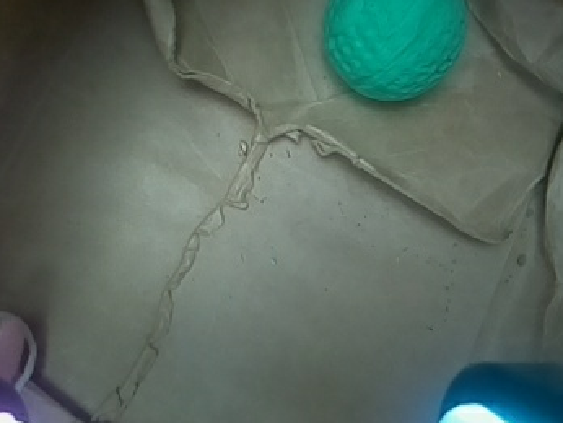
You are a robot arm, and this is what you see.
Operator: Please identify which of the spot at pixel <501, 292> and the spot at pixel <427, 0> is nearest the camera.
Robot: spot at pixel <427, 0>
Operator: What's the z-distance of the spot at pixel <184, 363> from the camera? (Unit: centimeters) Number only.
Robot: 16
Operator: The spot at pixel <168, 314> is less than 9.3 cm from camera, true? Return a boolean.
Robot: false
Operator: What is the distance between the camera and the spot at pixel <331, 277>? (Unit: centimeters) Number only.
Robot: 17
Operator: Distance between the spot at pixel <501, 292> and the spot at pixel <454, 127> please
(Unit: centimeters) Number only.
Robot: 6
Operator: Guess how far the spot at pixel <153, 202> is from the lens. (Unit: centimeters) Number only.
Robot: 17
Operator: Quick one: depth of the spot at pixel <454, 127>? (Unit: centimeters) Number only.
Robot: 18
